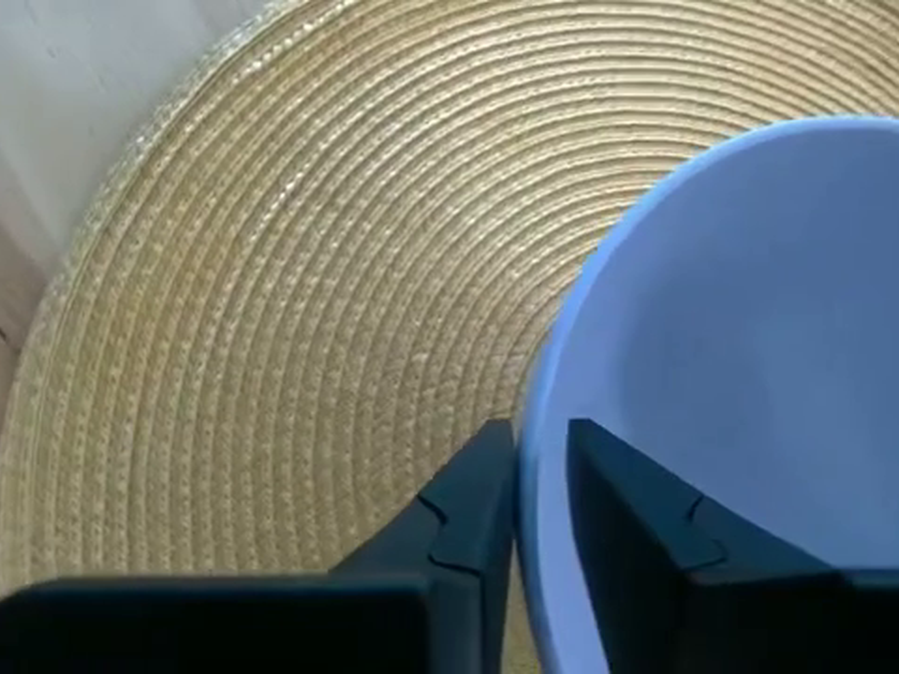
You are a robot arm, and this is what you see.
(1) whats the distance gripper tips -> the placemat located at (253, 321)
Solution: About 93mm.
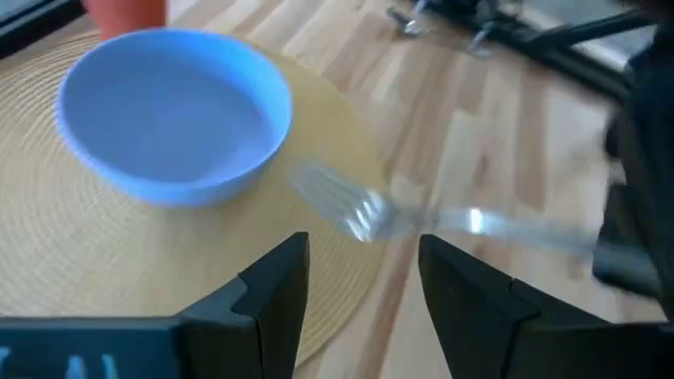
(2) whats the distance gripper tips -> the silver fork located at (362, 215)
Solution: About 213mm.
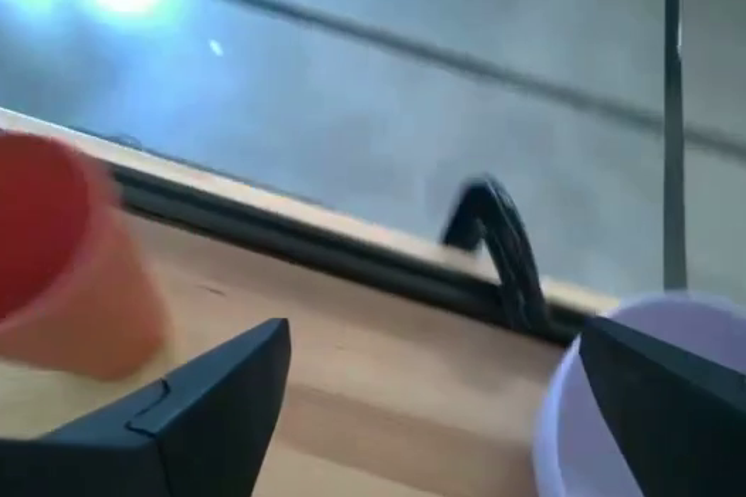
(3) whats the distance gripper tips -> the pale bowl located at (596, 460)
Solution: About 174mm.
